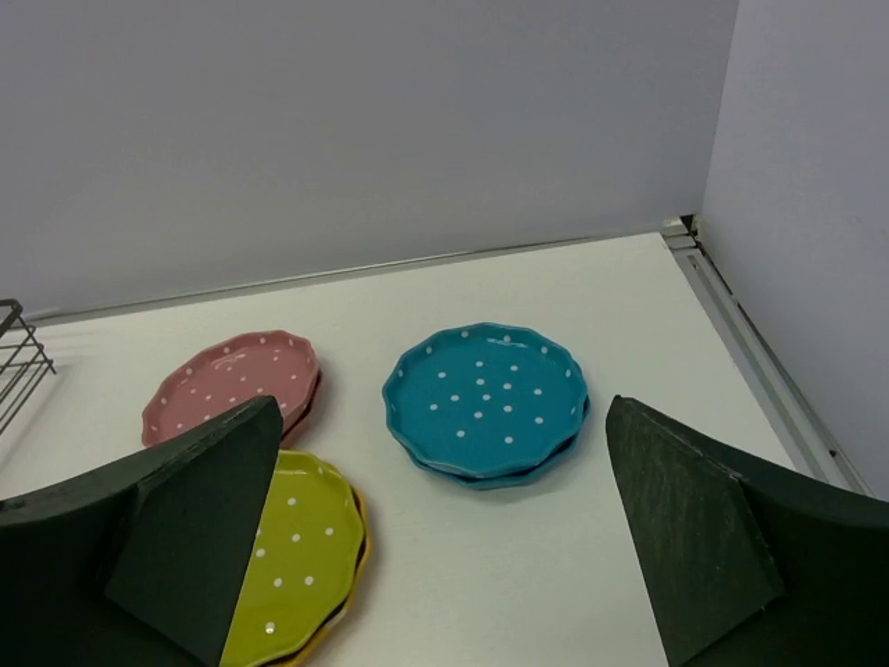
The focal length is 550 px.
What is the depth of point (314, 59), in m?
0.604
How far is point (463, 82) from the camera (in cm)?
62.8
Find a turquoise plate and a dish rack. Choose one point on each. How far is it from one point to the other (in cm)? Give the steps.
Turquoise plate: pixel (482, 399), depth: about 53.7 cm
Dish rack: pixel (25, 364), depth: about 73.3 cm
Offset across the image: about 60.4 cm
Depth offset = 73.3 - 53.7 = 19.6 cm
Distance = sqrt(offset across the image^2 + depth offset^2) = sqrt(60.4^2 + 19.6^2) = 63.5 cm
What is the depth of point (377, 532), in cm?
47.9
